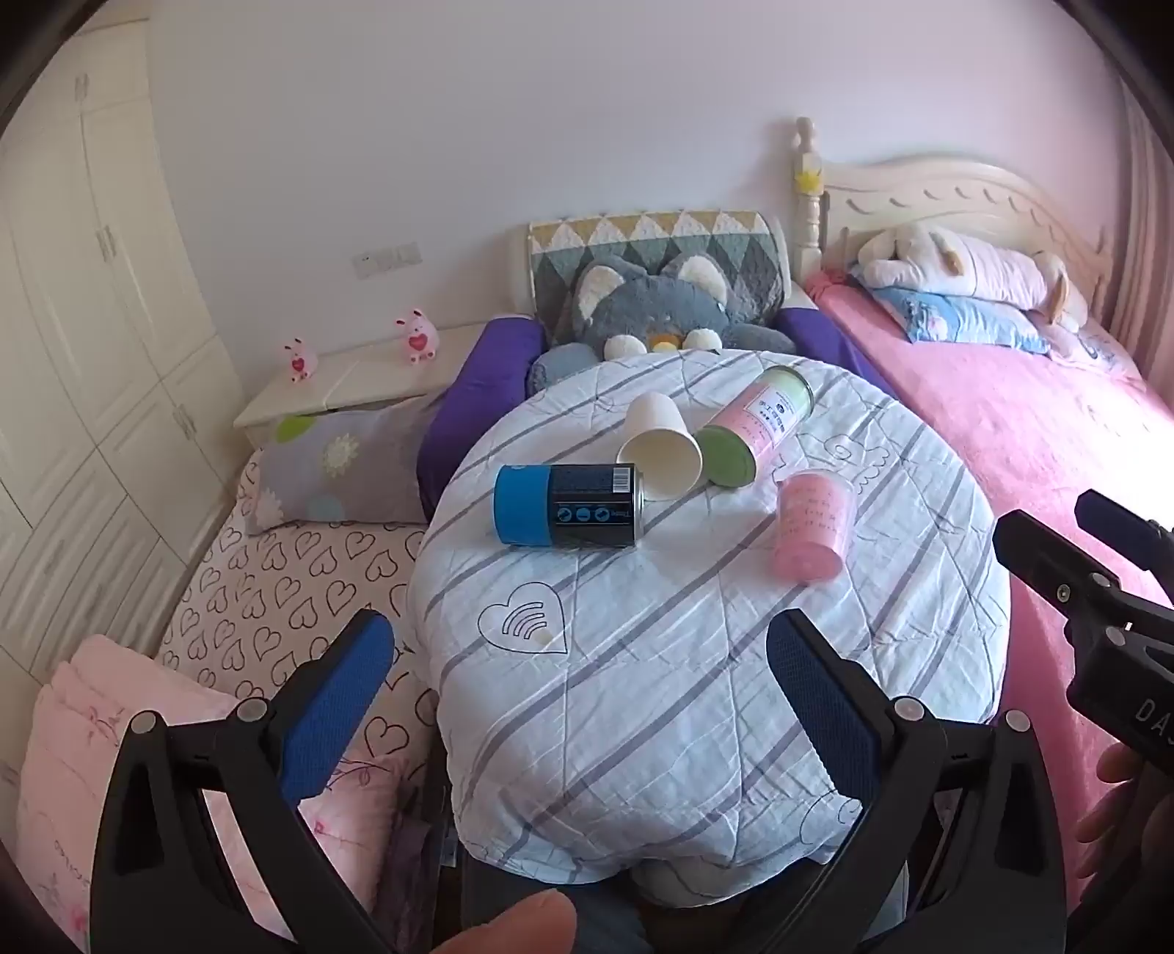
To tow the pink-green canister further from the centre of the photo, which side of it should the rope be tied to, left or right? right
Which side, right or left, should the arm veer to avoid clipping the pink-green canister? left
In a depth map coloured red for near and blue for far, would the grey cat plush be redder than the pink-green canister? no
